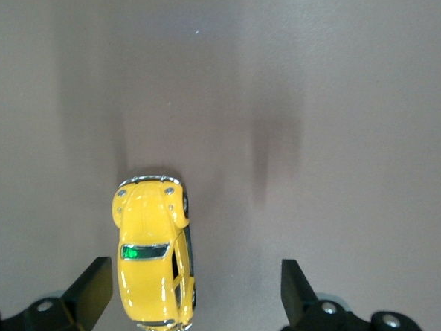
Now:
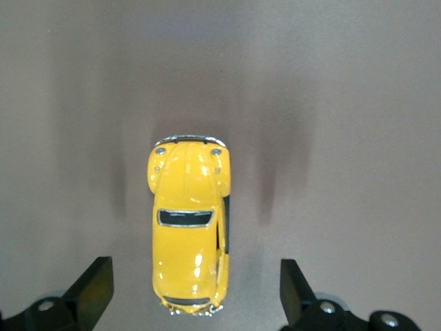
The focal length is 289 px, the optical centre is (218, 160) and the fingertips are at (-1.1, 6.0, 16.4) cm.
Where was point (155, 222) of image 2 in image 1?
[119, 257]
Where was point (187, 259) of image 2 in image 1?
[149, 287]
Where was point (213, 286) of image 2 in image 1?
[175, 309]
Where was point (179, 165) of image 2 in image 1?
[137, 205]
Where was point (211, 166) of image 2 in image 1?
[165, 204]
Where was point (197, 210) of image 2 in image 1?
[154, 243]
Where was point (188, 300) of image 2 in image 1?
[156, 322]
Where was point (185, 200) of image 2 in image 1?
[144, 235]
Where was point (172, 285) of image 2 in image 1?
[140, 311]
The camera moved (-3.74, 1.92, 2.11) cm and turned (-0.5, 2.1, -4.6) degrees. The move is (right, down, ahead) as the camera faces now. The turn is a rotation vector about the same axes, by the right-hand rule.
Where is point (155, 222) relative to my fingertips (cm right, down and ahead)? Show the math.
Same point in image 1: (119, 257)
Lens distortion: small
With the camera's turn undone = (119, 257) rotated by (0.5, -2.1, 4.6) degrees = (100, 247)
Disparity in x = 100 − 155 = -55 px
Pixels from centre = 100 − 218 = -118 px
Depth = (focal length × move right − pixels from centre × move ahead) ÷ disparity = (289 × (-3.74) − (-118) × 2.11) ÷ (-55) = (-1080.86 − (-248.98)) ÷ (-55) = -831.88 ÷ (-55) = 15.1 cm
Right of the camera = (x − centre x) × depth ÷ focal length = (155 − 218) × 15.1 ÷ 289 = -3.3 cm
Down from the camera = (y − centre y) × depth ÷ focal length = (222 − 160) × 15.1 ÷ 289 = 3.2 cm
Offset = (right, down, depth) − fingertips = (-3.3, 3.2, 15.1) − (-1.1, 6.0, 16.4) = (-2.2, -2.8, -1.3) cm
Is that point where the fingertips would close? no
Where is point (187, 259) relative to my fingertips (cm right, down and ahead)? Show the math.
Same point in image 1: (149, 287)
Lens distortion: small
With the camera's turn undone = (149, 287) rotated by (0.5, -2.1, 4.6) degrees = (128, 279)
Disparity in x = 128 − 187 = -59 px
Pixels from centre = 128 − 218 = -90 px
Depth = (focal length × move right − pixels from centre × move ahead) ÷ disparity = (289 × (-3.74) − (-90) × 2.11) ÷ (-59) = (-1080.86 − (-189.9)) ÷ (-59) = -890.96 ÷ (-59) = 15.1 cm
Right of the camera = (x − centre x) × depth ÷ focal length = (187 − 218) × 15.1 ÷ 289 = -1.6 cm
Down from the camera = (y − centre y) × depth ÷ focal length = (259 − 160) × 15.1 ÷ 289 = 5.2 cm
Offset = (right, down, depth) − fingertips = (-1.6, 5.2, 15.1) − (-1.1, 6.0, 16.4) = (-0.5, -0.8, -1.3) cm
Is that point where the fingertips would close? yes
